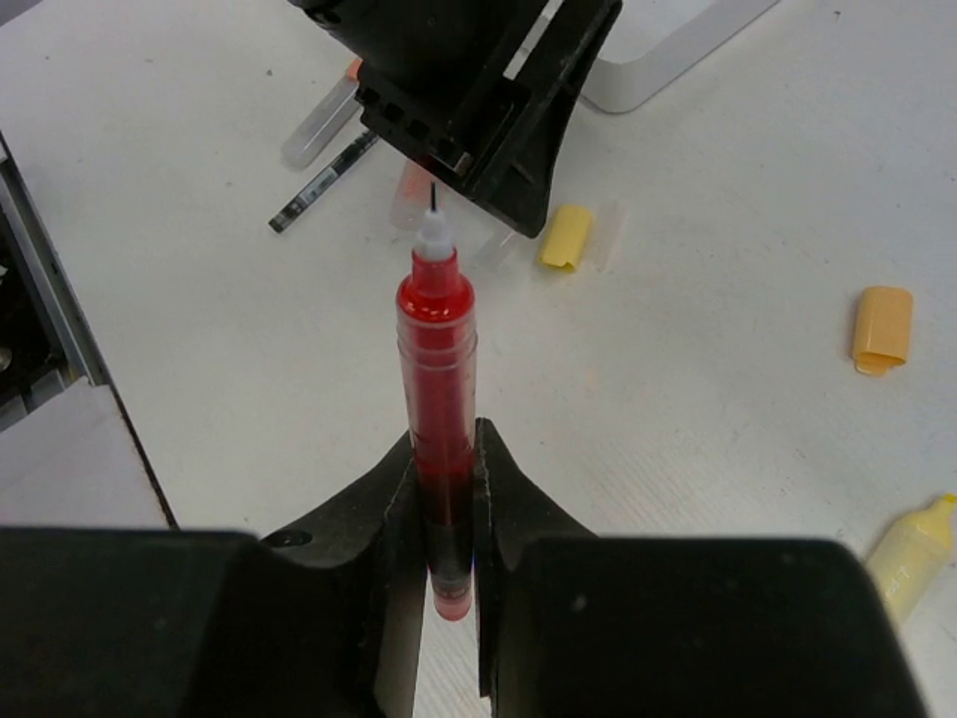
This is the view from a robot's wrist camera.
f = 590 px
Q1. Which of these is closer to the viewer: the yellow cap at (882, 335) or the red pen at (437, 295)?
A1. Closer: the red pen

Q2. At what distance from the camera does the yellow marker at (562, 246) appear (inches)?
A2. Maybe 13.5 in.

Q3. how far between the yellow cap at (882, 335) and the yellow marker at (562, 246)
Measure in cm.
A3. That's roughly 17.2 cm.

